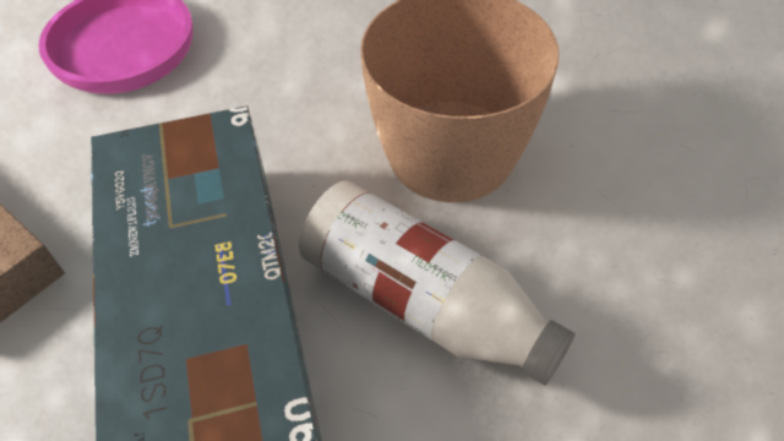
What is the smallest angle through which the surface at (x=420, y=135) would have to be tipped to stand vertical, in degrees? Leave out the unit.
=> 5
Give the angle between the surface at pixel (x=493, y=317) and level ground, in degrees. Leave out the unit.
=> 34
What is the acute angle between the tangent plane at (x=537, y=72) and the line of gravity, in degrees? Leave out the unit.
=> 7
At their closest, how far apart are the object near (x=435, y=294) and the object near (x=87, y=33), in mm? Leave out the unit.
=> 187
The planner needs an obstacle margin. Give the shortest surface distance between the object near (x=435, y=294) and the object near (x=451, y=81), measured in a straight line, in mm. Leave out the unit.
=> 29
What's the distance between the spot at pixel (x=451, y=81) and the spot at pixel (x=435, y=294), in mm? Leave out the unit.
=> 180
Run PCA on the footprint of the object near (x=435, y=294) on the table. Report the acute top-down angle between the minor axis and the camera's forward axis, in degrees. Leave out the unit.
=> 36
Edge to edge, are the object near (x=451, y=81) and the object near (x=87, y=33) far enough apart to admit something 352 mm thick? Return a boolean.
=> false
